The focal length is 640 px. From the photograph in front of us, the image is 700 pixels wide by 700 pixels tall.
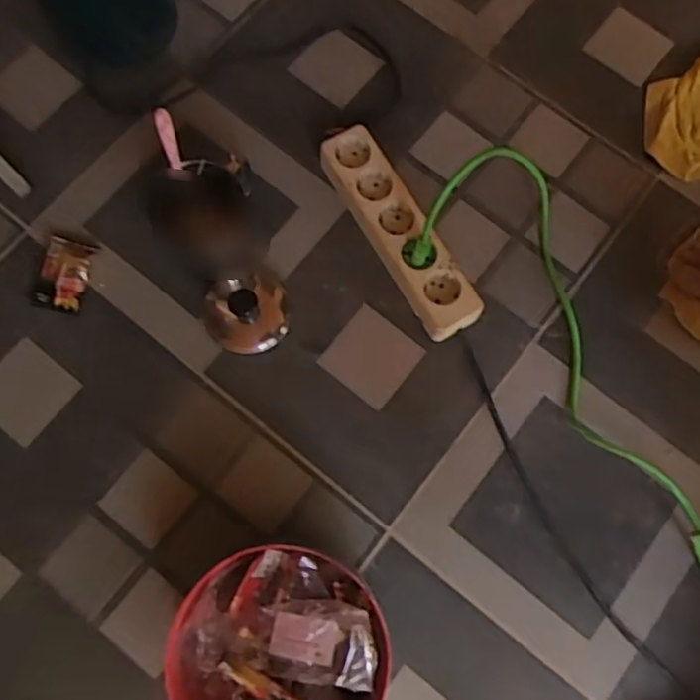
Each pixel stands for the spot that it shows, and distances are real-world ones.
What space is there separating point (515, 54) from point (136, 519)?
66.0cm

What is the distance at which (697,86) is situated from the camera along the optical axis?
2.420 ft

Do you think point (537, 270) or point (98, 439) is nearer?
point (98, 439)

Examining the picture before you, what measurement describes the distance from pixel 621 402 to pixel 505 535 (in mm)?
184

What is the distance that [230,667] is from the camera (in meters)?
0.516

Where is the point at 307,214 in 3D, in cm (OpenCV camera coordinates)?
(-4.6, -14.7, 69.8)

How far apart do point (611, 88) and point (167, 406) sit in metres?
0.620

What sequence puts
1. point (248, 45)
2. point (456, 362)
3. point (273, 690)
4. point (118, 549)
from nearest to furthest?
1. point (273, 690)
2. point (118, 549)
3. point (456, 362)
4. point (248, 45)

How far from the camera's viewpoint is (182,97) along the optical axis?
0.708 metres

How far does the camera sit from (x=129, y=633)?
579mm

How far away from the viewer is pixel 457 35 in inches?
29.92

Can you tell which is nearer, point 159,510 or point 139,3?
point 159,510

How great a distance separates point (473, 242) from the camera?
699mm

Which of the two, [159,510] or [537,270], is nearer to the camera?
[159,510]

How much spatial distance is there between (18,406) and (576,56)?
72.5 cm

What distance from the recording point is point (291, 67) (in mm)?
732

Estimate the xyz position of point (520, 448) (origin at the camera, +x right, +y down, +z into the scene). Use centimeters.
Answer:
(17.2, 10.0, 64.7)

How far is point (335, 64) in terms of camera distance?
73.4 centimetres

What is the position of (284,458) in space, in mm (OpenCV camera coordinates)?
(-65, 107, 633)

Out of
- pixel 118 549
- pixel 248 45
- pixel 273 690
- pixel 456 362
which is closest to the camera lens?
pixel 273 690

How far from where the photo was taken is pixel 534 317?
2.237ft

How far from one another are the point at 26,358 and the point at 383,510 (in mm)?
381

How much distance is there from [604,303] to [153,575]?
529 millimetres
